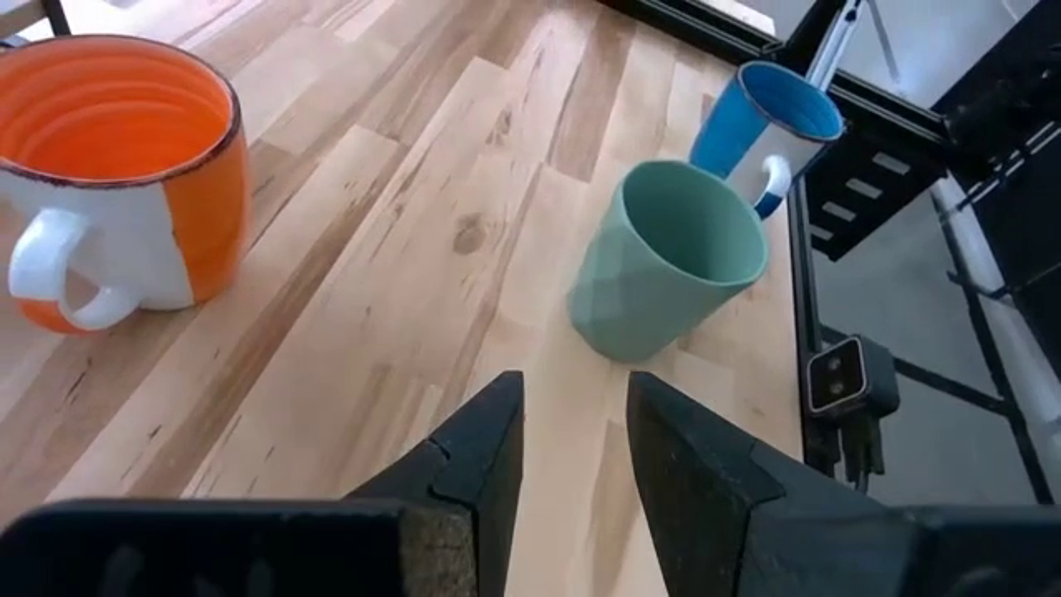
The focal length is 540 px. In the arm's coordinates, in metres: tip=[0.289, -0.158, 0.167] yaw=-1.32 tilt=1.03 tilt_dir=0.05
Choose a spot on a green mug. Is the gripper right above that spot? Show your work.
Green mug: at (647, 254)
Going straight down, the gripper lands at: (433, 568)
Offset right in the picture ≈ 0.073 m
Offset up in the picture ≈ 0.126 m
Picture right, in the arm's axes = (cos(yaw), sin(yaw)) = (cos(-1.32), sin(-1.32)) = (0.248, -0.969)
Picture up, in the arm's axes = (-sin(yaw), cos(yaw)) = (0.969, 0.248)
Move = offset right * picture right + offset up * picture up = 0.073 * (0.248, -0.969) + 0.126 * (0.969, 0.248) = (0.140, -0.039) m
Goal = tip + move = (0.289, -0.158) + (0.140, -0.039) = (0.429, -0.197) m
Length of the move = sqrt(0.140^2 + (-0.039)^2) = 0.145 m
Lined up (within 0.02 m)? 0.145 >= 0.02, so no
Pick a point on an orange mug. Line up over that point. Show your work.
Orange mug: at (123, 143)
Going straight down, the gripper lands at: (433, 568)
Offset right in the picture ≈ -0.177 m
Offset up in the picture ≈ 0.161 m
Picture right, in the arm's axes = (cos(yaw), sin(yaw)) = (cos(-1.32), sin(-1.32)) = (0.248, -0.969)
Picture up, in the arm's axes = (-sin(yaw), cos(yaw)) = (0.969, 0.248)
Move = offset right * picture right + offset up * picture up = -0.177 * (0.248, -0.969) + 0.161 * (0.969, 0.248) = (0.112, 0.211) m
Goal = tip + move = (0.289, -0.158) + (0.112, 0.211) = (0.401, 0.053) m
Length of the move = sqrt(0.112^2 + 0.211^2) = 0.239 m
Lined up to begin with (within 0.02 m)? 0.239 >= 0.02, so no
